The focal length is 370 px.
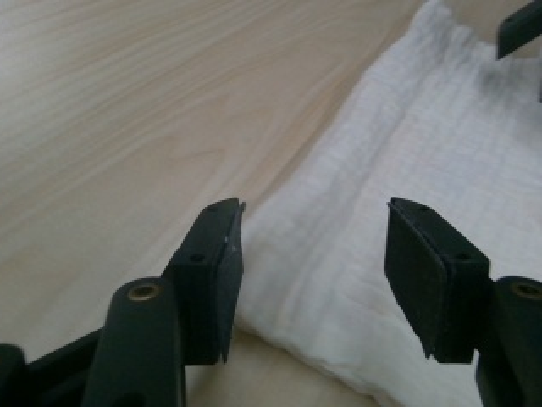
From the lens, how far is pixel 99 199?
0.484 ft

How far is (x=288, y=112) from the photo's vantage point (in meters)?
0.198

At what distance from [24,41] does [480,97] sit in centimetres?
27.1

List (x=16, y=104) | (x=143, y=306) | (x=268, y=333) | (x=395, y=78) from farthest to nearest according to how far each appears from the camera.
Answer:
1. (x=395, y=78)
2. (x=16, y=104)
3. (x=268, y=333)
4. (x=143, y=306)

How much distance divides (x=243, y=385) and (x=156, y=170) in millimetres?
93

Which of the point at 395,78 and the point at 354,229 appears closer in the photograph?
the point at 354,229

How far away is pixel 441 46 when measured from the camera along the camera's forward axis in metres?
0.263

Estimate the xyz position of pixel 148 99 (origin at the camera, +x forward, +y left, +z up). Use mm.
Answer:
(181, 60, 51)

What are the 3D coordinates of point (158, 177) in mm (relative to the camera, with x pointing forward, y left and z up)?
(159, 48, 11)

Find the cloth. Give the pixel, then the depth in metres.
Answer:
(444, 195), 0.191 metres

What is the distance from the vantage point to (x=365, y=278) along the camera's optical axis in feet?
0.508

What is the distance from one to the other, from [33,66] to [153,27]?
6.8 cm

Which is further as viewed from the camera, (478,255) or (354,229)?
(354,229)

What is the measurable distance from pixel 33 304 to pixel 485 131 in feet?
0.821

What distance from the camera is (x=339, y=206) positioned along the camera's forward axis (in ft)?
0.564

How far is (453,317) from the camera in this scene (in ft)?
0.231

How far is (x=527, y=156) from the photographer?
224 millimetres

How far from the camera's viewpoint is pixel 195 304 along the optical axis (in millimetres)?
72
